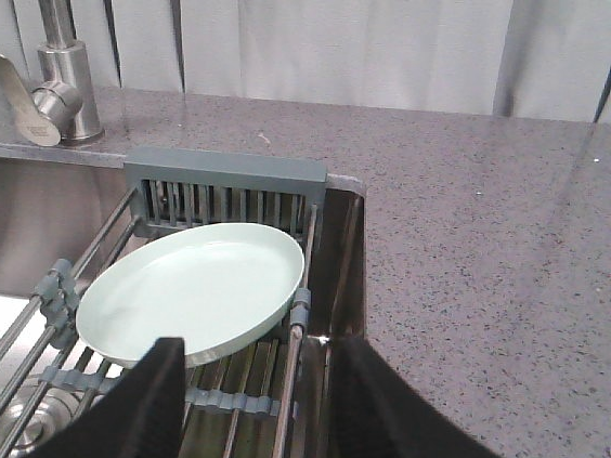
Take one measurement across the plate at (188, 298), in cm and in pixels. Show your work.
True span ≈ 17.6 cm
Endpoints: (83, 338), (302, 256)
Apparent span = √((302 − 83)² + (338 − 256)²) = 234 px
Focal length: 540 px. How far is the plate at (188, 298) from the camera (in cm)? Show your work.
Distance from the camera = focal length × true span / apparent span = 540 × 17.6 / 234 = 40.6 cm
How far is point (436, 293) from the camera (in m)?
0.366
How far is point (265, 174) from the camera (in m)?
0.502
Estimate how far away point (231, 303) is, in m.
0.424
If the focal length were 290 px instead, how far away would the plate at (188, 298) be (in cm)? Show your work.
Distance from the camera = focal length × true span / apparent span = 290 × 17.6 / 234 = 21.8 cm
